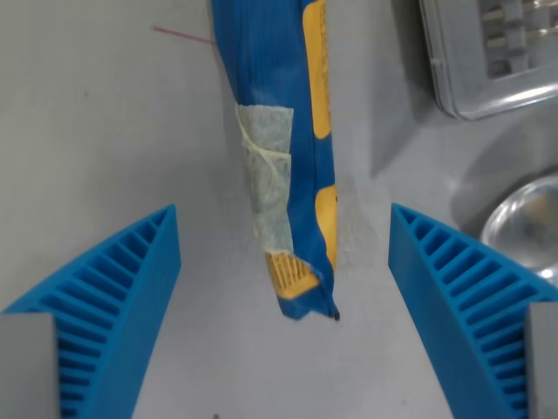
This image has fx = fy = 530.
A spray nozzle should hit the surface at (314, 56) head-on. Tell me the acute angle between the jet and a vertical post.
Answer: Approximately 46°
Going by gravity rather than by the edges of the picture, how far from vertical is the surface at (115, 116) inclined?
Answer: Approximately 90°
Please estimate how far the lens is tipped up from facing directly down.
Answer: Approximately 22°
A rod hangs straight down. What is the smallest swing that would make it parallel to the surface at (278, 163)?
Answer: Approximately 79°
